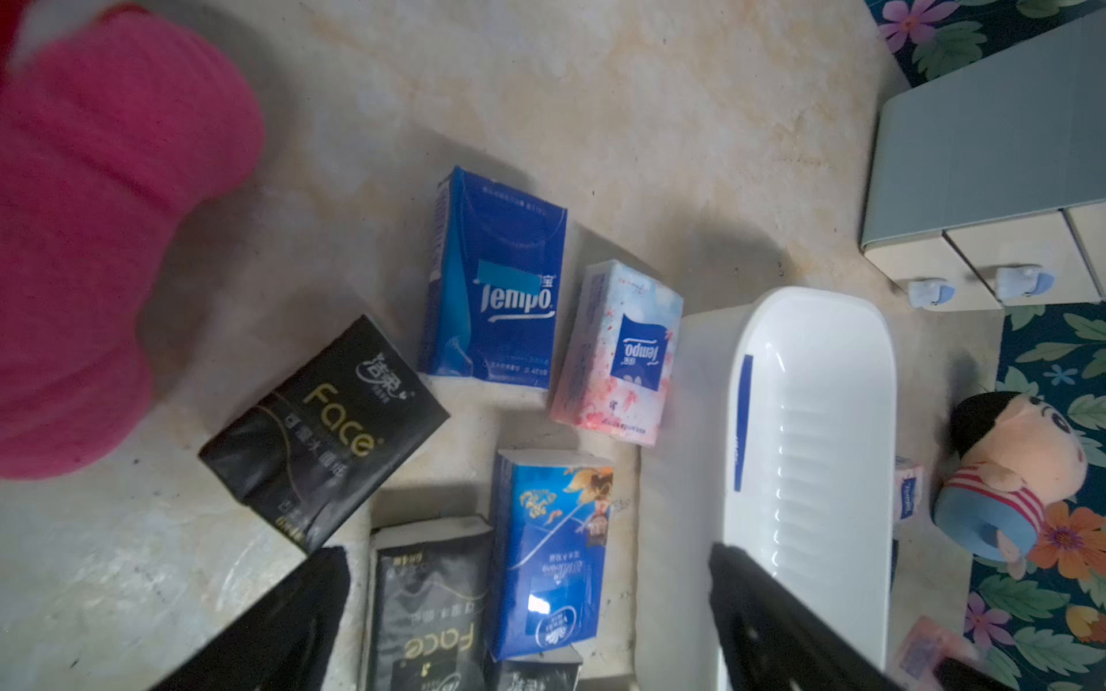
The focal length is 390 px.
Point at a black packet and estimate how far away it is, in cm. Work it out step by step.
Pixel: (309, 452)
Edge pixels: (280, 384), (374, 490)
Size in pixels = sqrt((374 - 280)^2 + (490 - 384)^2) = 142 px
True size ≈ 4.4 cm
Depth = focal length * true size / size in pixels = 390 * 4.4 / 142 = 12.1 cm
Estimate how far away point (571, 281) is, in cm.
19.9
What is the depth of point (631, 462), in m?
0.223
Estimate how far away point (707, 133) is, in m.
0.248
